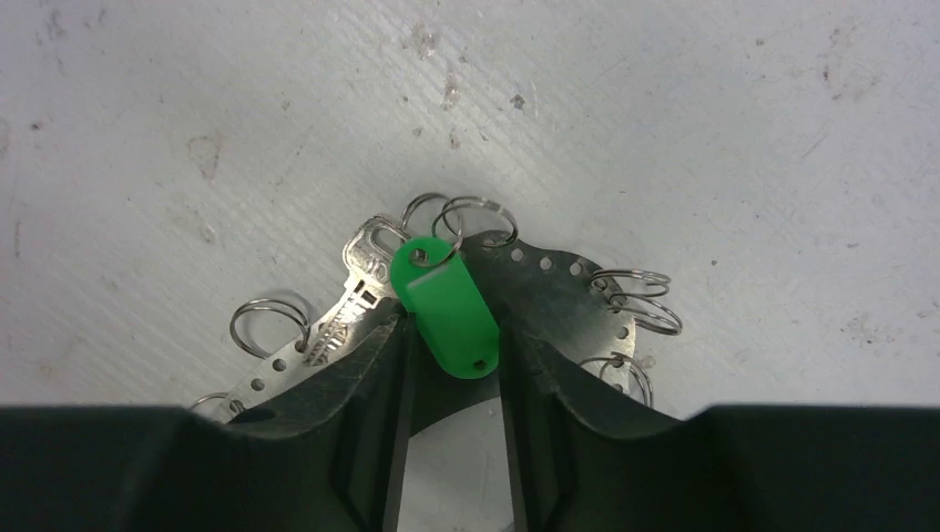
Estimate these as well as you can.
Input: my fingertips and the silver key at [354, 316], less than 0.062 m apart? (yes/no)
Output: Yes.
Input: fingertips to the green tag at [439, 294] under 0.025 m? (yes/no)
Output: Yes.
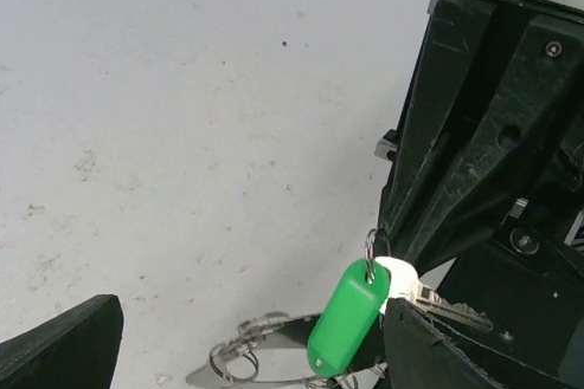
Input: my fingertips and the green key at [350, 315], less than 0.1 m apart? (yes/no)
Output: Yes.
